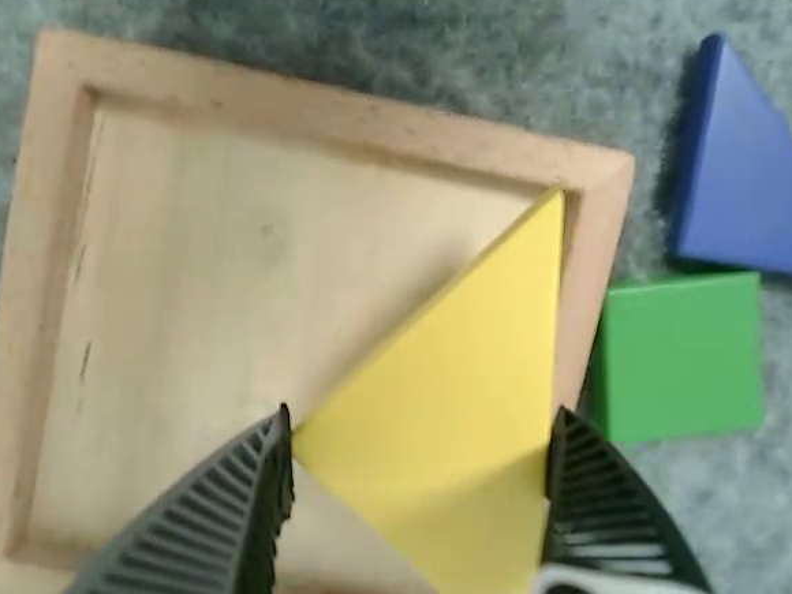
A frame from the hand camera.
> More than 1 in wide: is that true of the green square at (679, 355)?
Yep
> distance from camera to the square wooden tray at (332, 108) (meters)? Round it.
0.13 m
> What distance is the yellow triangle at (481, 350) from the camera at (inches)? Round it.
4 in
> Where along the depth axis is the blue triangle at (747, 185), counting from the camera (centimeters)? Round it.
13 cm
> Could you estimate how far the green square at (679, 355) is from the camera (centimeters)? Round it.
14 cm
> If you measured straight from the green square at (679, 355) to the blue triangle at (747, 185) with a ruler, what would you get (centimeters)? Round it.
4 cm
